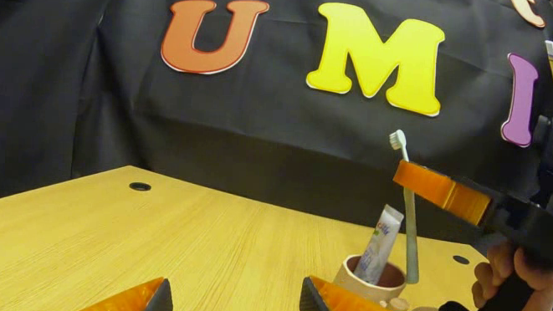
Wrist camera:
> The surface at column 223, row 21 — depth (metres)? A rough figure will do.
Approx. 0.66 metres.
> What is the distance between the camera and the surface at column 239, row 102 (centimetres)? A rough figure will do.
Approx. 66 centimetres.
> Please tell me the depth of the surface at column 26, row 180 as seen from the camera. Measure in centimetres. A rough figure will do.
Approx. 48 centimetres.
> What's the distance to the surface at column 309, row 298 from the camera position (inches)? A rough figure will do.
Approx. 5 inches.
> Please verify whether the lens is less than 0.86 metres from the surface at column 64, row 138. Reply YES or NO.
YES.
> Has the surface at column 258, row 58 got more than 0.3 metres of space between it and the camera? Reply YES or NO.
YES.
